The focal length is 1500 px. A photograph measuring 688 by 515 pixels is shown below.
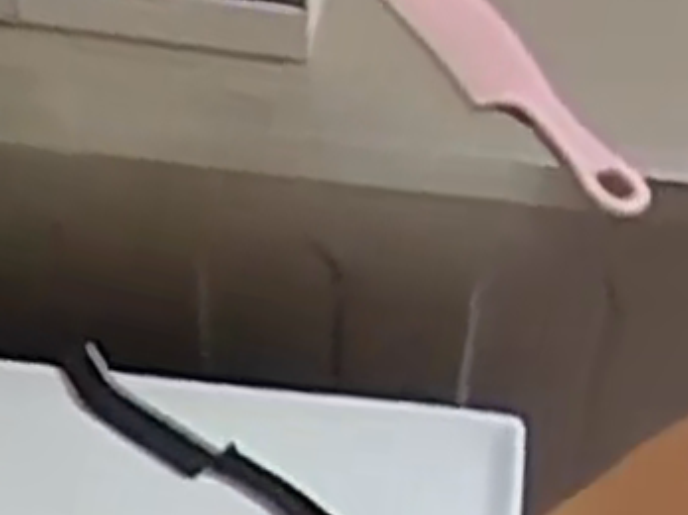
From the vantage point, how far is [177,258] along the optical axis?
82.6 cm

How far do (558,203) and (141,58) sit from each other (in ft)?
0.777

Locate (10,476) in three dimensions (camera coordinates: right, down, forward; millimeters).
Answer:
(-168, 111, 772)

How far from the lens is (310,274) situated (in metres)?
0.822

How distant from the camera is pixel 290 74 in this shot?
0.794 meters

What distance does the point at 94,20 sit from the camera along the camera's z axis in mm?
812

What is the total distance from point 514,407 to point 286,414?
0.124 metres

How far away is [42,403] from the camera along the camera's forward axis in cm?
80.3

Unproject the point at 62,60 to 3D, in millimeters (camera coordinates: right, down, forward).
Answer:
(-150, -105, 820)

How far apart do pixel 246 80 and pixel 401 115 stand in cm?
8.6

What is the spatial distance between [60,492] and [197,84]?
0.226 metres

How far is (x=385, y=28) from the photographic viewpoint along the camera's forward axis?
2.693ft

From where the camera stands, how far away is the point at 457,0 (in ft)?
2.742

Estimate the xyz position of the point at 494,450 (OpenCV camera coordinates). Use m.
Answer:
(0.079, 0.102, 0.786)

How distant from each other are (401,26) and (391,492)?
0.252 m

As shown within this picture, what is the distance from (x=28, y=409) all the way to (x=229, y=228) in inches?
5.54

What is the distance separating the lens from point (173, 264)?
0.829m

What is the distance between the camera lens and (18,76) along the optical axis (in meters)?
0.817
